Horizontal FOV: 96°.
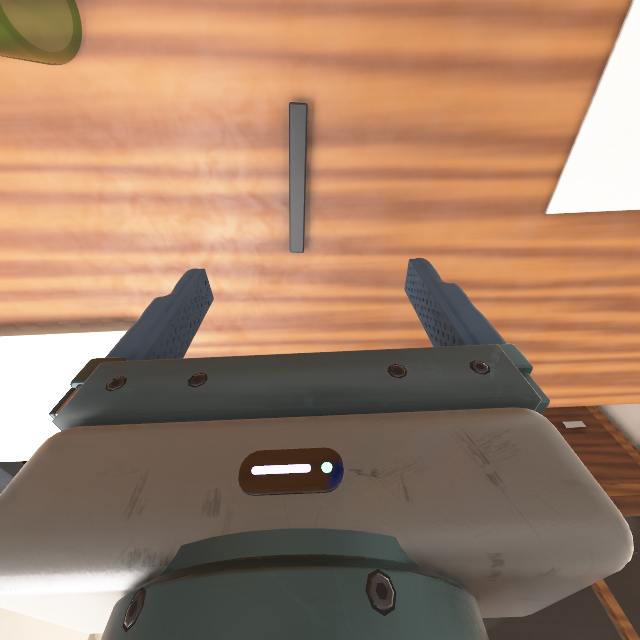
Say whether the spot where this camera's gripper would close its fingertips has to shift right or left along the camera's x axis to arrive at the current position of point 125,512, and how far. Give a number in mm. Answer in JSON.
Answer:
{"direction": "left", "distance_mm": 26}

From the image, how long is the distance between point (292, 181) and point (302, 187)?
0.012 meters

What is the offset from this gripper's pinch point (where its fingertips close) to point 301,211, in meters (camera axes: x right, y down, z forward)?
(-0.014, -0.101, 0.165)

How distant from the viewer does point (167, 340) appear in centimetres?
11.5

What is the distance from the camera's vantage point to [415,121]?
289 millimetres

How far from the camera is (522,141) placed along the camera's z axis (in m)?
0.302

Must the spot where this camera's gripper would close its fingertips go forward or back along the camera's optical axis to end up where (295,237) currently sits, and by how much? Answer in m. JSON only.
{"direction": "forward", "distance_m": 0.183}

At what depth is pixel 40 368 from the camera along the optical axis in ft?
1.462

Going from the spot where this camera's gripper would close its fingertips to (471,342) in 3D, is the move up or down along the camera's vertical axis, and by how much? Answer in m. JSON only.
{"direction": "down", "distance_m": 0.031}

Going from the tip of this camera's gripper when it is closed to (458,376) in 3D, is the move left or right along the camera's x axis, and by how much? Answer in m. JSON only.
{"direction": "right", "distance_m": 0.041}

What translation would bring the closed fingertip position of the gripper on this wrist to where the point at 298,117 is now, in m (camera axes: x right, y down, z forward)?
(-0.014, -0.172, 0.113)

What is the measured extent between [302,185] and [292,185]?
0.011 metres

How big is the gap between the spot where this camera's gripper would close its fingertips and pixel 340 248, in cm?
21.9

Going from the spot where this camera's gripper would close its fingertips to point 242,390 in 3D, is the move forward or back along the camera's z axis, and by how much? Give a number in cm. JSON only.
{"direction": "back", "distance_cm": 9.3}

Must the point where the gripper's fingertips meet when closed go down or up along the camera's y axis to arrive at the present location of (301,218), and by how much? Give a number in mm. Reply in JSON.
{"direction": "up", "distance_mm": 95}

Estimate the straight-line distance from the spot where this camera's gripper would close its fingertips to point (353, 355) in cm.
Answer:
9.2

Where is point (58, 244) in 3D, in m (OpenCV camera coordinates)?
(-0.325, -0.094, 0.356)

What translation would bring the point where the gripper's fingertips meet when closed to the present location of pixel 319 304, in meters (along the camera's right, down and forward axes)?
(0.006, 0.001, 0.255)

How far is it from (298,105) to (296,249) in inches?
5.63

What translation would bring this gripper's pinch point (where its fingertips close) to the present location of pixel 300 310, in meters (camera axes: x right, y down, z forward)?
(-0.022, 0.009, 0.260)
